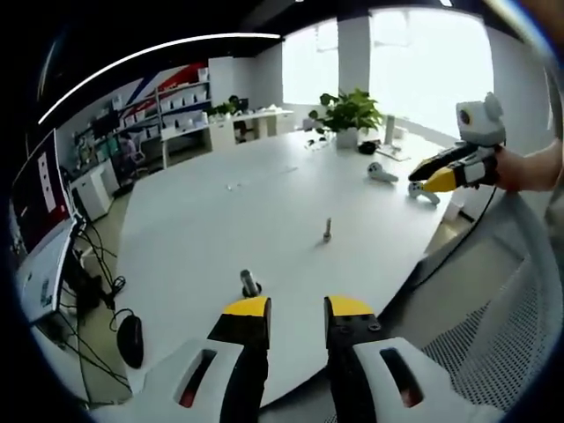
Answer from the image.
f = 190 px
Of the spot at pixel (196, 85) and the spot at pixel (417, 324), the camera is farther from the spot at pixel (196, 85).
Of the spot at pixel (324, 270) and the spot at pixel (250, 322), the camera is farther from the spot at pixel (324, 270).
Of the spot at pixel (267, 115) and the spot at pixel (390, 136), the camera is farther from the spot at pixel (267, 115).
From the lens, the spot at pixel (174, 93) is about 363.7 centimetres away.
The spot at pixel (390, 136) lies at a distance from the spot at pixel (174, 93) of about 559.3 centimetres.
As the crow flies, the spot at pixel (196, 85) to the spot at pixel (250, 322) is 601.1 centimetres.
